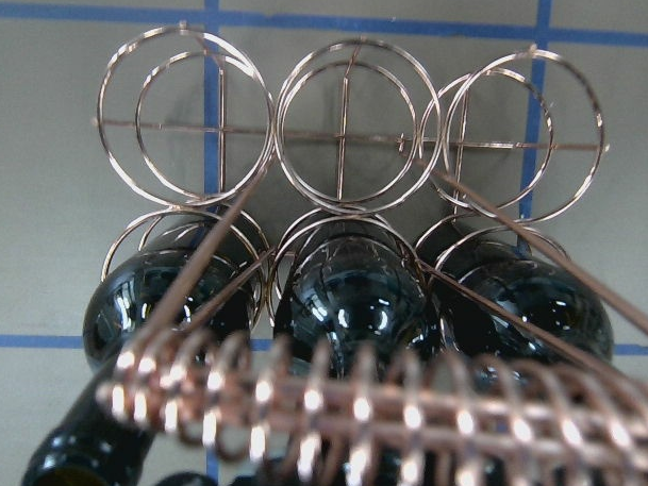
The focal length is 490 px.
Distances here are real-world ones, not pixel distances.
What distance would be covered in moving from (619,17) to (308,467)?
386 mm

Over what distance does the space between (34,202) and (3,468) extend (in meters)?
0.22

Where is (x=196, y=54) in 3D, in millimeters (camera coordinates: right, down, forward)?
(-89, -131, 346)

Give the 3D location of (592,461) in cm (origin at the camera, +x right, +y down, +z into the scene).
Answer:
(6.0, 4.9, 11.0)

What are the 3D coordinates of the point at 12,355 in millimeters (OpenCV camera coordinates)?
(-241, 87, 384)

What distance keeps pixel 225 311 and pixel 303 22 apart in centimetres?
22.7

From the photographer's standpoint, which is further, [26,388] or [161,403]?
[26,388]

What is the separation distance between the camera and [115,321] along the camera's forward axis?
210 millimetres

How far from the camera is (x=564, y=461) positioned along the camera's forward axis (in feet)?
0.36

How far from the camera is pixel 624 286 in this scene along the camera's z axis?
389mm

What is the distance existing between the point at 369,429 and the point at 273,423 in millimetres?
24

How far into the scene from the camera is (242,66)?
348 mm

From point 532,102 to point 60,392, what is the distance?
16.71 inches

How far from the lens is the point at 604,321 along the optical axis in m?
0.21

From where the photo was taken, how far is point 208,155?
0.36 m

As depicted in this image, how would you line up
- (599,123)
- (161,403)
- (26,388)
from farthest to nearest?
(26,388)
(599,123)
(161,403)

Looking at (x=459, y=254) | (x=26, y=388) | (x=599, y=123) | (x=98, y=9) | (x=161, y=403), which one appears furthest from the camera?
(x=26, y=388)

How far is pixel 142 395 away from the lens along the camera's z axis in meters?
0.14

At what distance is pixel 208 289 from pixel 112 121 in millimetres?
195

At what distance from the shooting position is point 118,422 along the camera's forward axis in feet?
0.45

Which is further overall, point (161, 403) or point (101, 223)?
point (101, 223)

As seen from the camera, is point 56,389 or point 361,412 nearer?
point 361,412

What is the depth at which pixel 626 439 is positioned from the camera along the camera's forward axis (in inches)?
4.35
